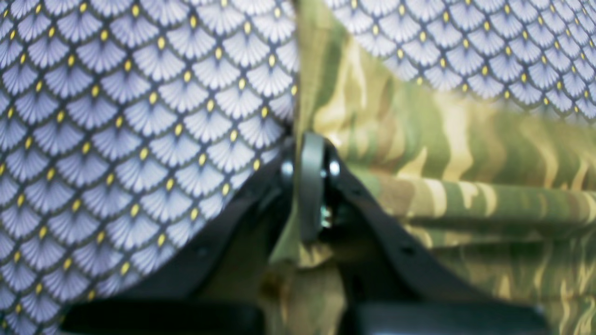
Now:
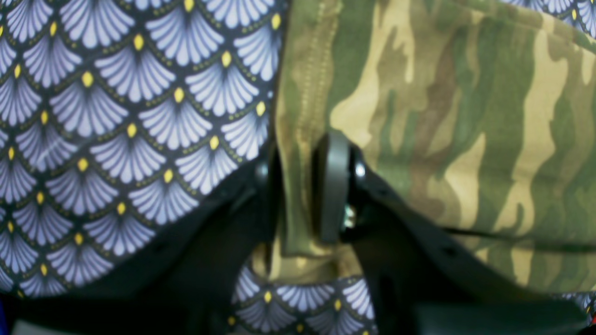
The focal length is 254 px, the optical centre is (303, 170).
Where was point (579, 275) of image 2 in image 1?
out of view
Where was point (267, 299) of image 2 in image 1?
out of view
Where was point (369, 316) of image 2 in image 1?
out of view
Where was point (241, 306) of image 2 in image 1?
out of view
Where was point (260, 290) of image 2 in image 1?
out of view
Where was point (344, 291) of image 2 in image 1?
out of view
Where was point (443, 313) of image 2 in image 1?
on the gripper
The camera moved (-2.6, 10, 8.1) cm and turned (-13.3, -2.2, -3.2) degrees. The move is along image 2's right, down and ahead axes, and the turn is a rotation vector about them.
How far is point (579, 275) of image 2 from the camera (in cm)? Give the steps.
Match in image 1: out of view, so can't triangulate
Depth ≈ 14.2 cm
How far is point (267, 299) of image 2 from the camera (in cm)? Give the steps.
Match in image 1: out of view, so can't triangulate
Depth ≈ 14.3 cm
